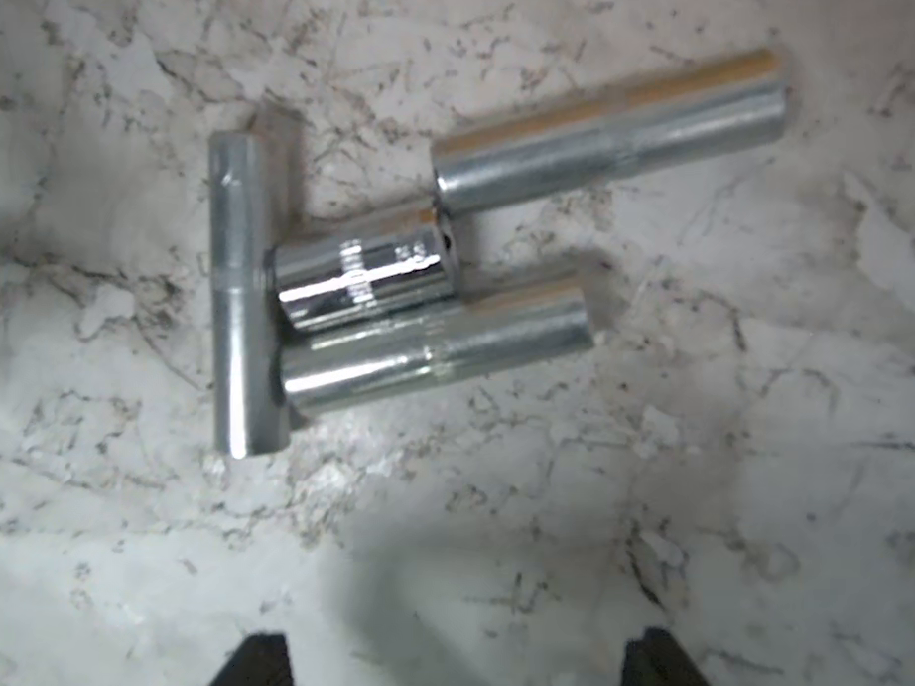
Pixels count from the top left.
The maximum extent of the long socket near (x=715, y=110) is roughly 0.050 m.
The long socket near (x=715, y=110) lies at roughly 0.092 m from the camera.
